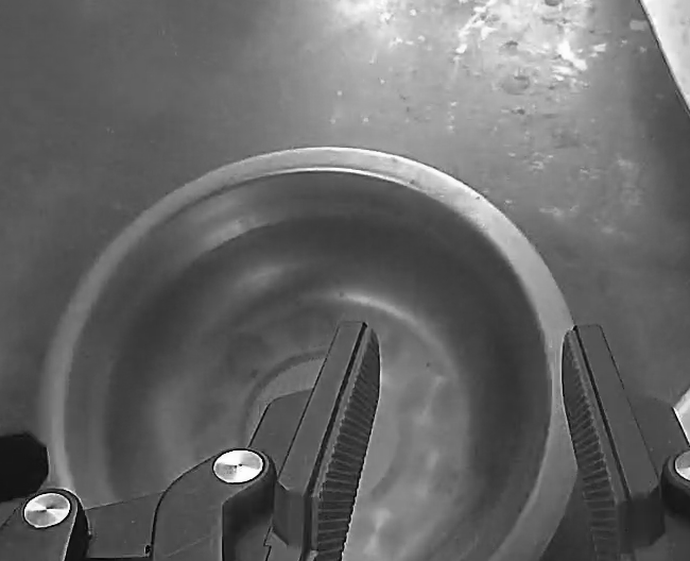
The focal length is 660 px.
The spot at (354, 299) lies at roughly 208 millimeters from the camera.
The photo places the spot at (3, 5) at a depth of 387 millimeters.
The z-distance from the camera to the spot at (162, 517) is 78 millimeters.
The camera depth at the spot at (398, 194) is 185 millimeters.
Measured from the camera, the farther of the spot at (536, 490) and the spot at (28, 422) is the spot at (28, 422).
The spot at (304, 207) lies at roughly 199 millimeters from the camera.
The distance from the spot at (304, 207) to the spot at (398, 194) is 31 millimeters.
